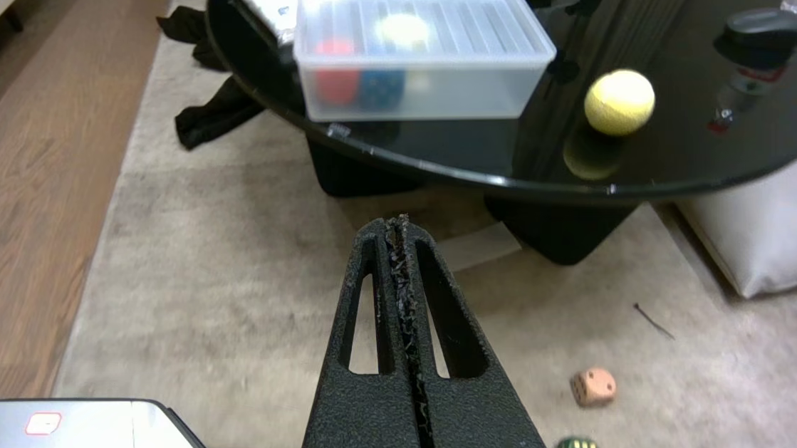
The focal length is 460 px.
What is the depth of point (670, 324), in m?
0.80
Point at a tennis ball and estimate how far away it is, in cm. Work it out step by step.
Location: (620, 102)
Endpoints: (605, 75), (633, 131)
Size in pixels = sqrt((633 - 605)^2 + (131 - 75)^2) = 63 px
Real size: about 6.3 cm
Distance = focal length * real size / size in pixels = 460 * 6.3 / 63 = 46.0 cm
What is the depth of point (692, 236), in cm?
91.2
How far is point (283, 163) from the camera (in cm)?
103.3
